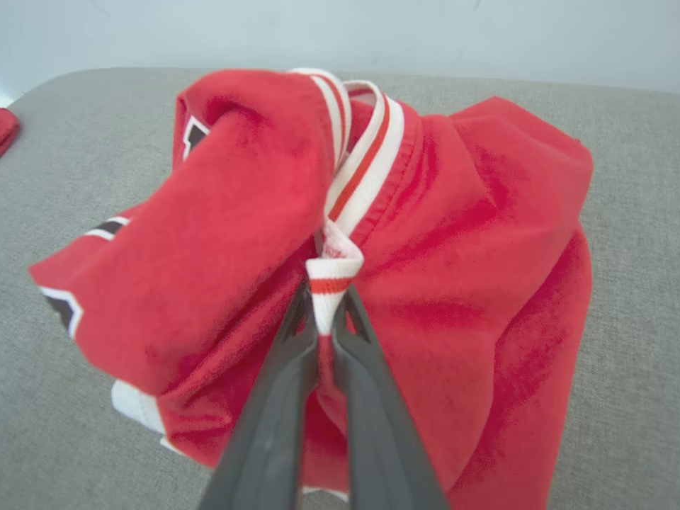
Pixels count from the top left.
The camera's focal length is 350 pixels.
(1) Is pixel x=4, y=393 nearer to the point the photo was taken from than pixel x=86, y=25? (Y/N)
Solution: Y
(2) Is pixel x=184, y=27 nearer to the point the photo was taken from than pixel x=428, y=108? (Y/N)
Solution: N
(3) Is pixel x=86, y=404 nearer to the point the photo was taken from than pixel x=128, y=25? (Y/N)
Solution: Y
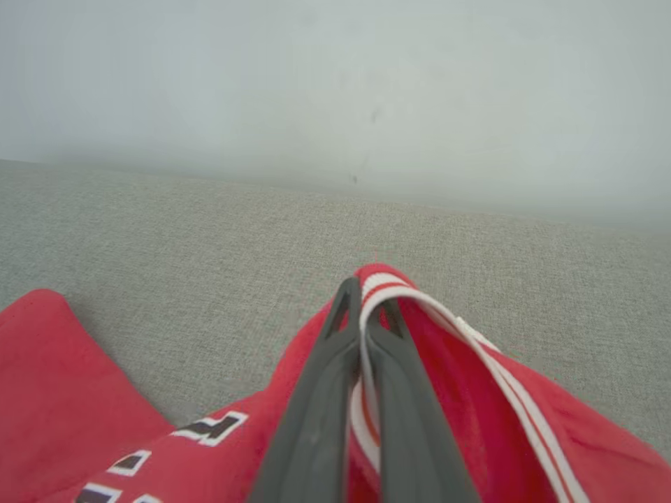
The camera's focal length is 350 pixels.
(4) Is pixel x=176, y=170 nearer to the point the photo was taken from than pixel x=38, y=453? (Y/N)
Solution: N
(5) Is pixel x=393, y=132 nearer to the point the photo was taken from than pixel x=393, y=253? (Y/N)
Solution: N
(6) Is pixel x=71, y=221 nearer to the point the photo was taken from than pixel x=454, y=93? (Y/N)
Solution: Y
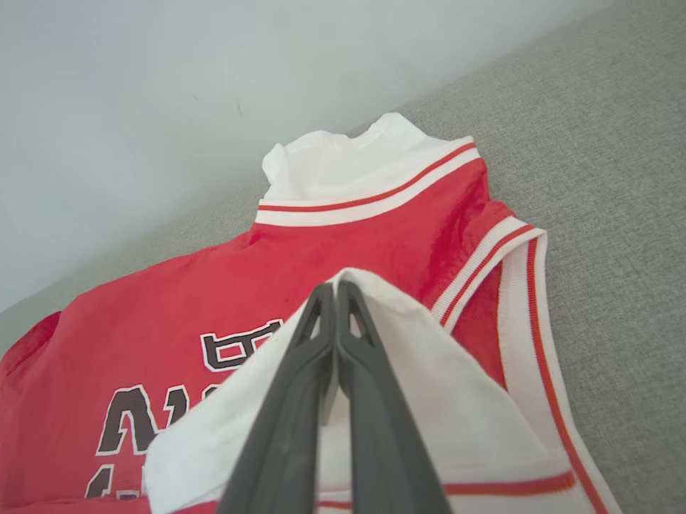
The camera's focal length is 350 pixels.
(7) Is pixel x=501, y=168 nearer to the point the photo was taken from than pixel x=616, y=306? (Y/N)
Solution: N
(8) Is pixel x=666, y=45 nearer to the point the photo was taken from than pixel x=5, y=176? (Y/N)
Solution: Y
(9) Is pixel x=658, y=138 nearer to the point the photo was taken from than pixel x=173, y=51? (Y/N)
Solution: Y
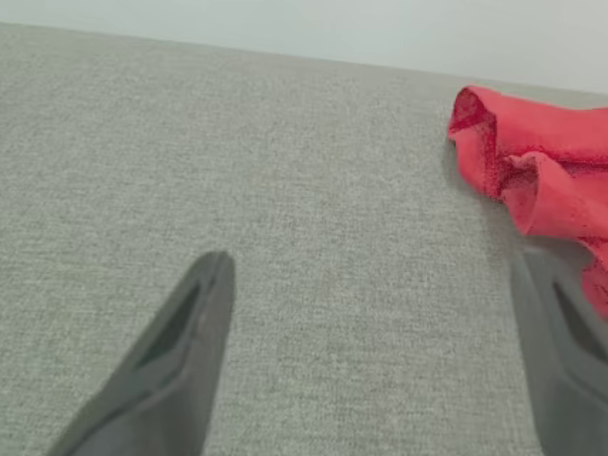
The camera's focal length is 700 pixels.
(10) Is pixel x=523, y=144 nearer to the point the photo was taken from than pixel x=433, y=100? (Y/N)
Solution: Y
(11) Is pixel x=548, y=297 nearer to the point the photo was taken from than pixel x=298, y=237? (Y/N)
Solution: Y
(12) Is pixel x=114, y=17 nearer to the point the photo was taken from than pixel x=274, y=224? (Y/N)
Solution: N
